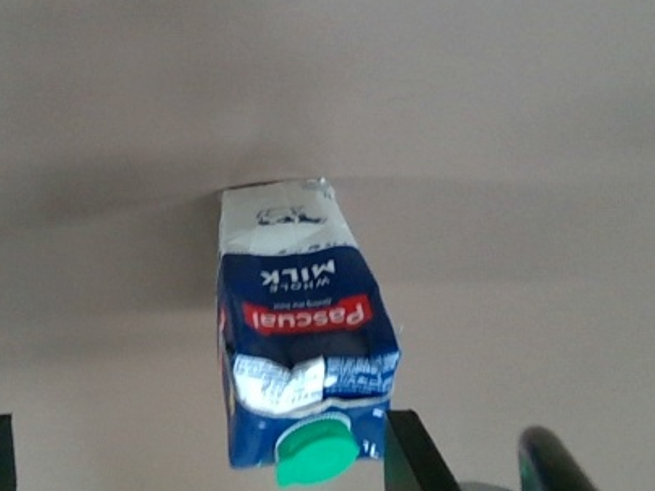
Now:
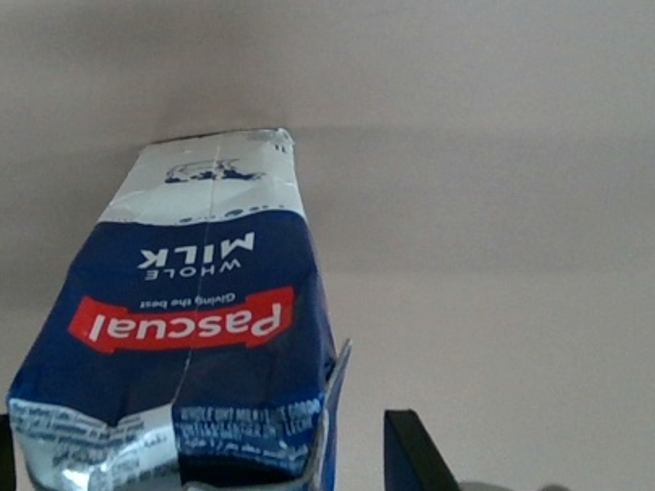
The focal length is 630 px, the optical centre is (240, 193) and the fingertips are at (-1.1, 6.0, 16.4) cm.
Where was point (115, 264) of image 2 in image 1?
[249, 282]
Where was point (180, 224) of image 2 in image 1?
[280, 255]
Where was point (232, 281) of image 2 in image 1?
[327, 291]
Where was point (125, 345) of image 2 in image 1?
[274, 331]
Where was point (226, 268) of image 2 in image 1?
[320, 283]
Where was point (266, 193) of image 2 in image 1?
[332, 233]
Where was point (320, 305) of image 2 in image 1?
[383, 305]
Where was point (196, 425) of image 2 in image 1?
[336, 367]
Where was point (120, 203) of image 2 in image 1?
[232, 239]
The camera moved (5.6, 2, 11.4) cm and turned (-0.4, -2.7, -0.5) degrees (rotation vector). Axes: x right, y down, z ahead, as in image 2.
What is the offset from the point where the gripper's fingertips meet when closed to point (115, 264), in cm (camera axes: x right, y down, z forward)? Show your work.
Same point in image 1: (249, 282)
Lens distortion: small
Without the rotation = (249, 282) rotated by (0.4, 2.7, 0.5) degrees = (278, 278)
Shift in x = 278 - 115 = 163 px
Pixels from centre = 278 - 240 = 38 px
Depth = (focal length * move right - pixels from centre * move ahead) / shift = (630 * 5.6 - 38 * 11.4) / 163 = (3528 - 433.2) / 163 = 3094.8 / 163 = 19.0 cm
Right of the camera = (x - centre x) * depth / focal length = (115 - 240) * 19.0 / 630 = -3.8 cm
Down from the camera = (y - centre y) * depth / focal length = (264 - 193) * 19.0 / 630 = 2.1 cm
Offset = (right, down, depth) - fingertips = (-3.8, 2.1, 19.0) - (-1.1, 6.0, 16.4) = (-2.7, -3.9, 2.6) cm
Would the fingertips close on that exact spot? no
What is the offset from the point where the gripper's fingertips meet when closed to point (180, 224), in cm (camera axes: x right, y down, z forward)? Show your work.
Same point in image 1: (280, 255)
Lens distortion: small
Without the rotation = (280, 255) rotated by (0.4, 2.7, 0.5) degrees = (309, 251)
Shift in x = 309 - 180 = 129 px
Pixels from centre = 309 - 240 = 69 px
Depth = (focal length * move right - pixels from centre * move ahead) / shift = (630 * 5.6 - 69 * 11.4) / 129 = (3528 - 786.6) / 129 = 2741.4 / 129 = 21.3 cm
Right of the camera = (x - centre x) * depth / focal length = (180 - 240) * 21.3 / 630 = -2.0 cm
Down from the camera = (y - centre y) * depth / focal length = (224 - 193) * 21.3 / 630 = 1.0 cm
Offset = (right, down, depth) - fingertips = (-2.0, 1.0, 21.3) - (-1.1, 6.0, 16.4) = (-0.9, -5.0, 4.9) cm
Would the fingertips close on that exact spot? no
